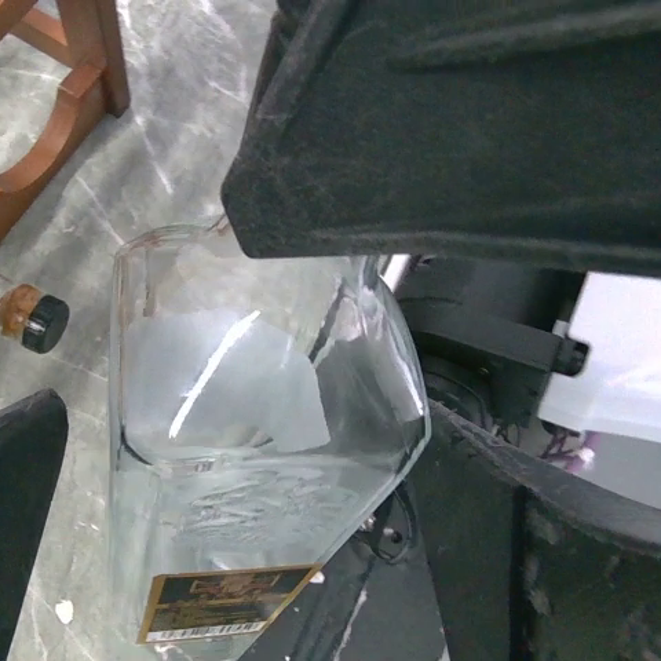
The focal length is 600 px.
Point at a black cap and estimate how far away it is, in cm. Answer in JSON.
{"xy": [46, 324], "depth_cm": 28.3}
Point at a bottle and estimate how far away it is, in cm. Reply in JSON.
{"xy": [269, 409], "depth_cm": 10.7}
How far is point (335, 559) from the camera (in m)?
0.319
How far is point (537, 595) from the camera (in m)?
0.079
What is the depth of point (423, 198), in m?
0.071
